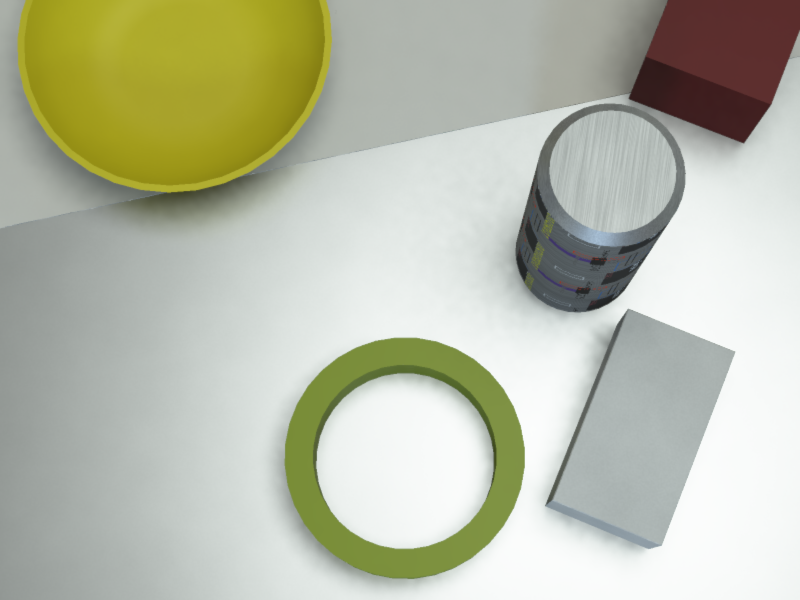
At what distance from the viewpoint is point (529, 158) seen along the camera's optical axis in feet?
2.285

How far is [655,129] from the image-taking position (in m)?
0.559

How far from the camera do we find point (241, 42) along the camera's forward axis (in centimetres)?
70.3

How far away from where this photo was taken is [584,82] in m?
0.702

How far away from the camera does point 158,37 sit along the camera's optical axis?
70.4 centimetres

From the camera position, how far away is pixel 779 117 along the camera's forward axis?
0.699 meters

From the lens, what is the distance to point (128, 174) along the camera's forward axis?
2.196 feet

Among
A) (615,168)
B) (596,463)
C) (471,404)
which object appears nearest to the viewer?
(615,168)

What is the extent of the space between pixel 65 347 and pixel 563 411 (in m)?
0.218

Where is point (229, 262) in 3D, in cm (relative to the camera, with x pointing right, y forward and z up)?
(-7.5, 68.9, 1.6)

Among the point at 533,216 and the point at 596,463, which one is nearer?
the point at 533,216

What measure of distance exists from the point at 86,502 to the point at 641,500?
0.234 m

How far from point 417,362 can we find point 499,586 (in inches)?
3.97

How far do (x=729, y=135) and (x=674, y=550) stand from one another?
0.184m

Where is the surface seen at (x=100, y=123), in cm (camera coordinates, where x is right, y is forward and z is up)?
(-13.2, 69.0, 7.8)

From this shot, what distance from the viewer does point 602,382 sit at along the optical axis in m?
0.639

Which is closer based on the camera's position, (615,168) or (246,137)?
(615,168)
